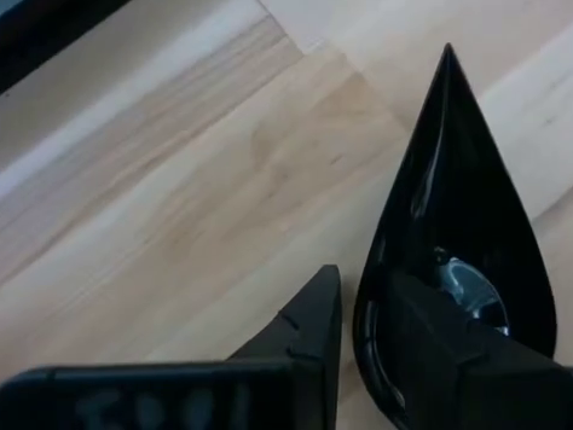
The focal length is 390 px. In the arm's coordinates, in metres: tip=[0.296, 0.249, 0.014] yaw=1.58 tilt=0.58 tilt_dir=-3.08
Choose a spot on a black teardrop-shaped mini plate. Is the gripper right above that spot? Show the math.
Black teardrop-shaped mini plate: pixel (461, 201)
Where the gripper would land: (367, 284)
Gap right in the image ≈ 0.022 m
Gap up in the image ≈ 0.019 m
Image right, in the arm's axes = (cos(yaw), sin(yaw)) = (cos(1.58), sin(1.58)) = (-0.009, 1.000)
Image up, in the arm's axes = (-sin(yaw), cos(yaw)) = (-1.000, -0.009)
Move = gap right × image right + gap up × image up = 0.022 × (-0.009, 1.000) + 0.019 × (-1.000, -0.009) = (-0.019, 0.022) m
Goal = tip + move = (0.296, 0.249) + (-0.019, 0.022) = (0.277, 0.271) m
Distance to move = √((-0.019)² + 0.022²) = 0.029 m
Lined up (within 0.02 m)? 0.029 ≥ 0.02, so no
